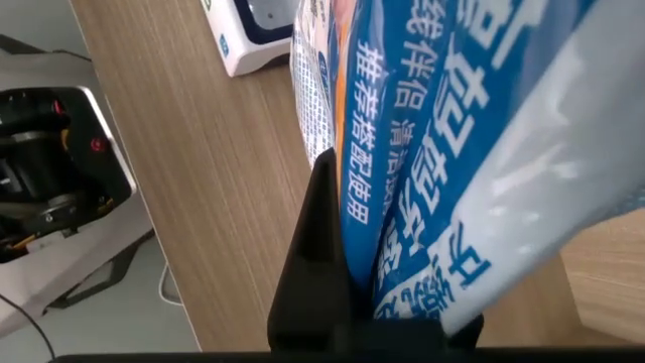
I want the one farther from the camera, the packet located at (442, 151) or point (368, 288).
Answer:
point (368, 288)
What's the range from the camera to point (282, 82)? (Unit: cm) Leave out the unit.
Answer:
34.1
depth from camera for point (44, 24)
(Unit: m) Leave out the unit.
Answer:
0.865
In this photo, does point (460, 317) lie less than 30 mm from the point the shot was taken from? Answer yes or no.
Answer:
no
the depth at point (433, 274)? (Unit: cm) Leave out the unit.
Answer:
6.3
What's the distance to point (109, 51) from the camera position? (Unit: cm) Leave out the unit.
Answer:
28.8
